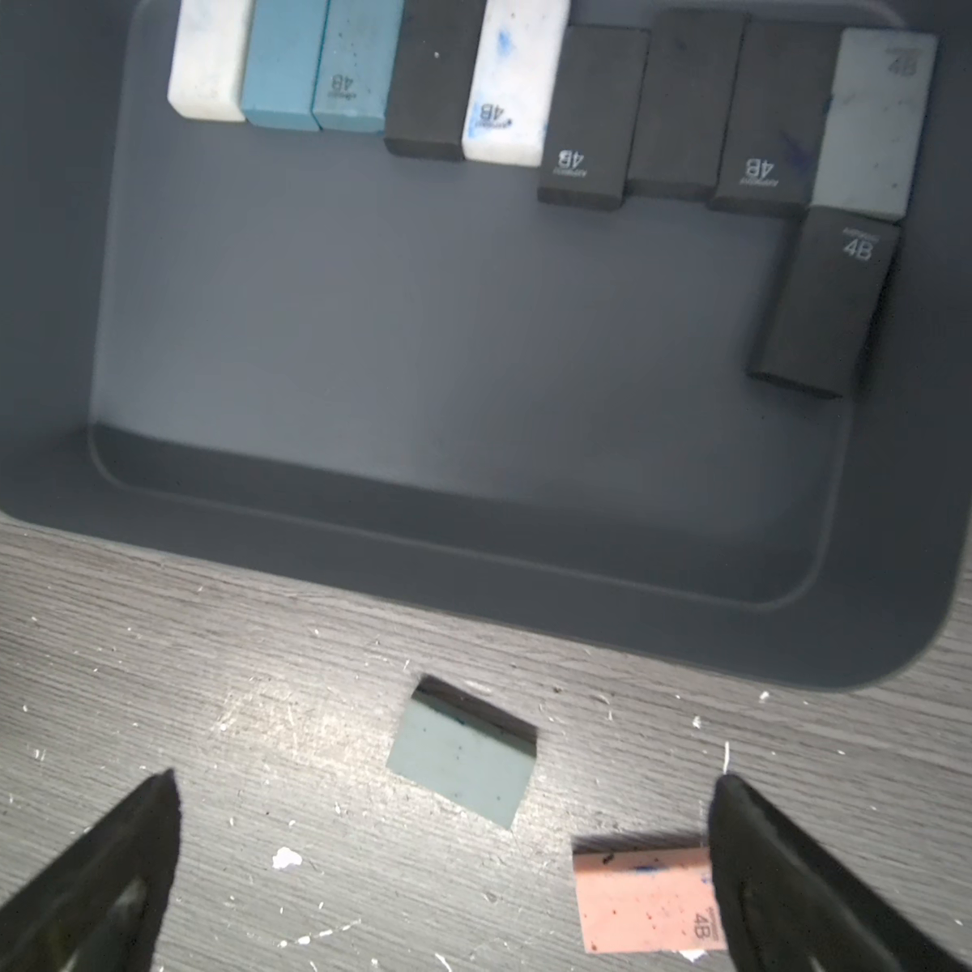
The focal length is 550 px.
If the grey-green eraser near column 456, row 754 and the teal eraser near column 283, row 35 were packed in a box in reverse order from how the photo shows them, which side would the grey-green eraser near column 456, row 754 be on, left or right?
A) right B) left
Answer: B
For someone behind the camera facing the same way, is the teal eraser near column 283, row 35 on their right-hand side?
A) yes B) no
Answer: B
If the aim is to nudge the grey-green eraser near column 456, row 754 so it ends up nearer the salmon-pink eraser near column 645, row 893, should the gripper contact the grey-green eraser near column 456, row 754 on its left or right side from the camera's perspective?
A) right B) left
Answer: B
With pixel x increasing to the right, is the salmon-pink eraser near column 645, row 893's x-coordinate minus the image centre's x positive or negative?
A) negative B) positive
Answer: B
